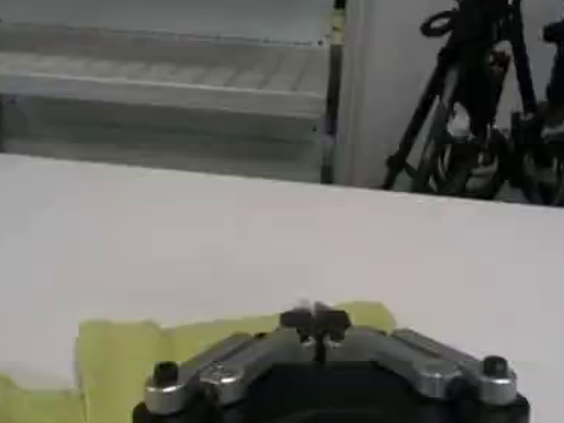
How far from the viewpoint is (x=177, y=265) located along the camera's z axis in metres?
0.30

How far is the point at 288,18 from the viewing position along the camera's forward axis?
110.6 cm

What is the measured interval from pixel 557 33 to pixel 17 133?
1265 millimetres

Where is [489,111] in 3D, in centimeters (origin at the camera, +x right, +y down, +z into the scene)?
(33.4, -16.2, 79.1)

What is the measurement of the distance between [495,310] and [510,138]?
71.1 centimetres

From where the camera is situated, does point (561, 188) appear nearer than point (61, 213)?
No

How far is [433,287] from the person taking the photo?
0.944 ft

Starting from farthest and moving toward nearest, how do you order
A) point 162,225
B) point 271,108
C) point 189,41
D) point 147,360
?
point 189,41 > point 271,108 > point 162,225 > point 147,360

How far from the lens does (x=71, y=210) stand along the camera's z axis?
13.96 inches

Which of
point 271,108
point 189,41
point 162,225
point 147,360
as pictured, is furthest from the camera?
point 189,41

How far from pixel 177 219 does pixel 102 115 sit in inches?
40.08

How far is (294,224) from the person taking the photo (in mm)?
345

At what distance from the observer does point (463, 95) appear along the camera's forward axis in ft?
2.71

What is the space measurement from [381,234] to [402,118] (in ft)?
3.22

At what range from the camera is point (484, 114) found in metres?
0.79

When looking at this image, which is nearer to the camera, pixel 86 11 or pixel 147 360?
pixel 147 360

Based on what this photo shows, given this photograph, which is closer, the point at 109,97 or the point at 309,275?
the point at 309,275

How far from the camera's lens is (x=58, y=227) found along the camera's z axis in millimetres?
337

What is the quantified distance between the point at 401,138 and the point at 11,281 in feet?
3.27

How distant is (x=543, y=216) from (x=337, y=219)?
0.15 m

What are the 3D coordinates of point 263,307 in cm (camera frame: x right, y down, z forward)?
(-1.0, 5.2, 27.2)

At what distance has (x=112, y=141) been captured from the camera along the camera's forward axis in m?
1.28

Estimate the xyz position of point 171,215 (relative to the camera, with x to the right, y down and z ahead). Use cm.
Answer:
(-7.7, 0.3, 35.3)
